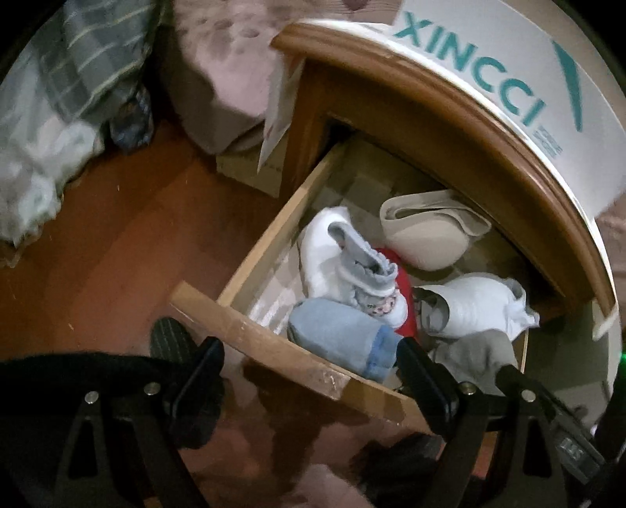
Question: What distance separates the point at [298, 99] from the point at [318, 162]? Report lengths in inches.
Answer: 3.5 in

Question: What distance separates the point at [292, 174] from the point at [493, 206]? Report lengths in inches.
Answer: 8.4 in

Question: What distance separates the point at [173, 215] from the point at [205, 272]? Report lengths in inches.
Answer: 7.7 in

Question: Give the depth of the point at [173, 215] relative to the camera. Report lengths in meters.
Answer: 0.559 m

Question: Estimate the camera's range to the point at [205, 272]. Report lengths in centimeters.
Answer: 51.9 cm

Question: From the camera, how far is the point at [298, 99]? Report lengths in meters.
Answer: 0.173 m

